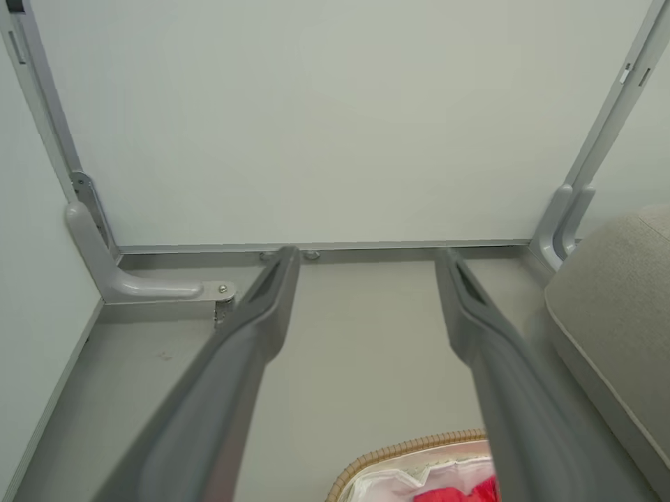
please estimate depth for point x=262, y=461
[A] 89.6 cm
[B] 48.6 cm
B
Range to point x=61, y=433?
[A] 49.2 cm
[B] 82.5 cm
A
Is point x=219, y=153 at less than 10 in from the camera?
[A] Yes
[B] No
B
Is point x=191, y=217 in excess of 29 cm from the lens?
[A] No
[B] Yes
B
